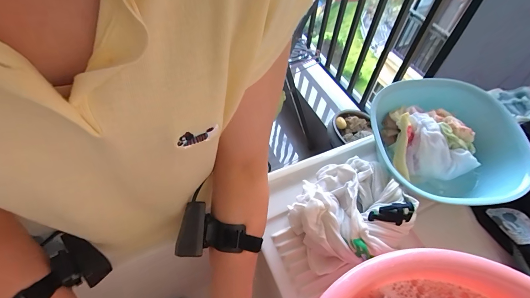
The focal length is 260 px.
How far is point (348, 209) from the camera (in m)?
0.372
